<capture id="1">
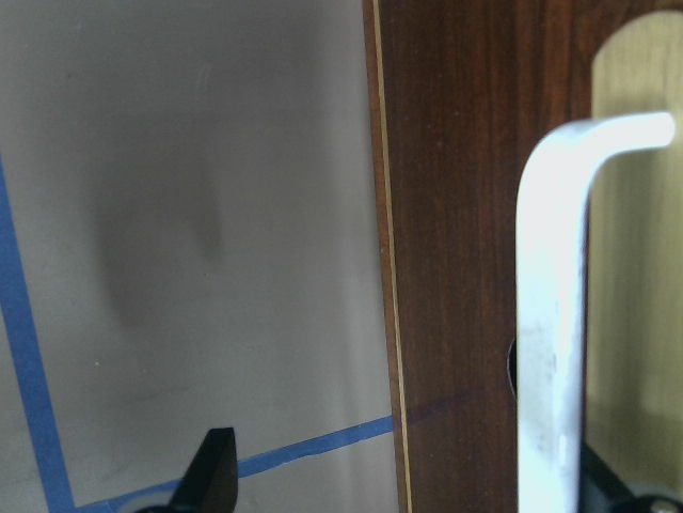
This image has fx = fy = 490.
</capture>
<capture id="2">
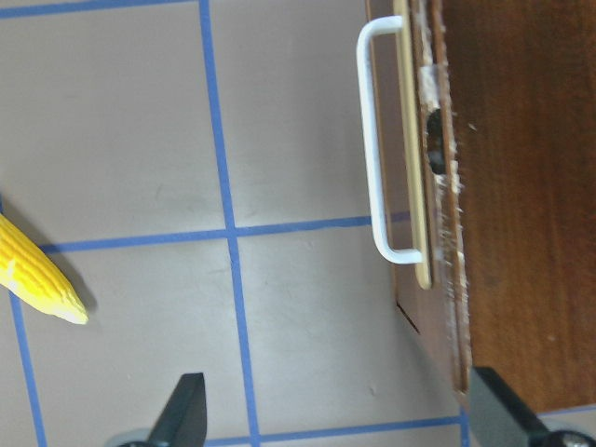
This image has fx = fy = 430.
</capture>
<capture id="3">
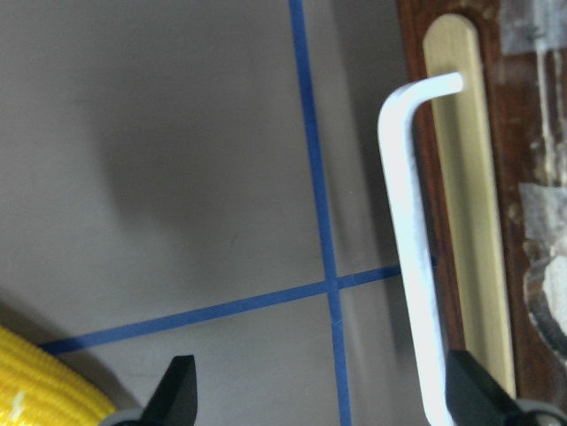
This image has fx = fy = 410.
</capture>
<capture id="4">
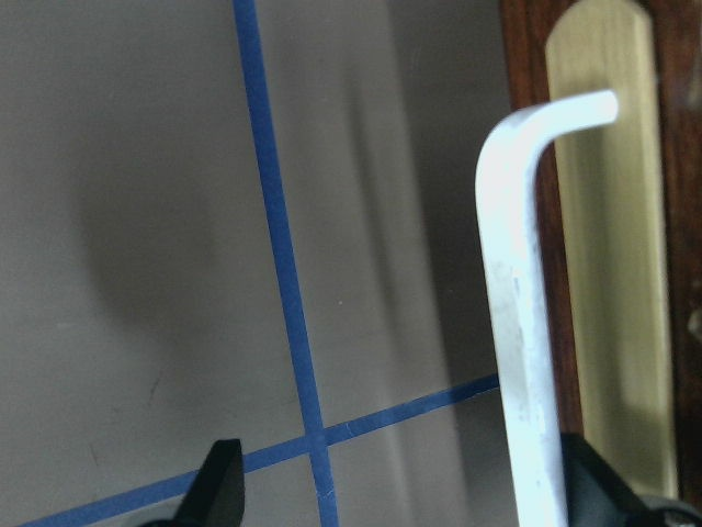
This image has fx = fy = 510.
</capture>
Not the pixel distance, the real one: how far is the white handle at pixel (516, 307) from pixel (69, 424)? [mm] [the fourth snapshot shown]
200 millimetres
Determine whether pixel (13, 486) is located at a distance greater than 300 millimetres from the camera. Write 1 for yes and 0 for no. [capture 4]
0
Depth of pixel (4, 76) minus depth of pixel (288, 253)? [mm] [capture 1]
-56 millimetres
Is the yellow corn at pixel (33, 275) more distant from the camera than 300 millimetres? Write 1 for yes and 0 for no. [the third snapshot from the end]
1
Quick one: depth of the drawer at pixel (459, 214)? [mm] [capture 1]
193 millimetres
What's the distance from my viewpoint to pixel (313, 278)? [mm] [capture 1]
250 millimetres
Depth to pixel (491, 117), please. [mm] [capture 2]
241 millimetres
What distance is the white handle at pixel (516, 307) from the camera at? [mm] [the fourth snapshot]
126 millimetres
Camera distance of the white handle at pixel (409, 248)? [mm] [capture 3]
171 millimetres
